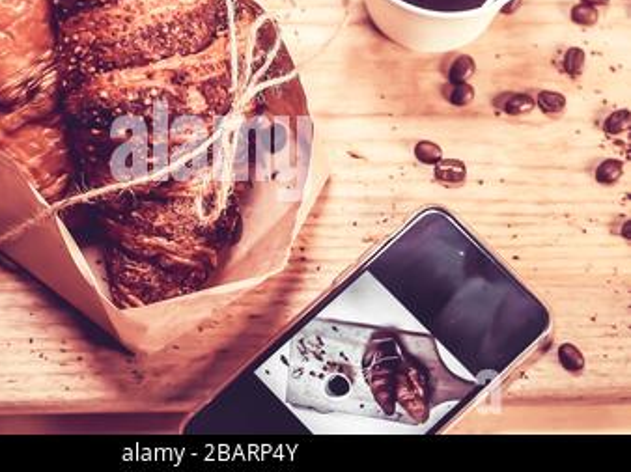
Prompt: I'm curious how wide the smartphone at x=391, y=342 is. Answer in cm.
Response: About 7.3 centimetres, judging by the image.

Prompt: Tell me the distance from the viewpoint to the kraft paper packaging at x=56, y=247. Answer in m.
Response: It's 0.618 metres away.

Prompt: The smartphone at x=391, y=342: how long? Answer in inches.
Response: Around 5.8 inches, longest side.

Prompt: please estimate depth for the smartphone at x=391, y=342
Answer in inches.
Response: I'd say 25.3 inches.

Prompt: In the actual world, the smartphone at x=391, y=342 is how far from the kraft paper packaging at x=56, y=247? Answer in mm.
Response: roughly 140 millimetres

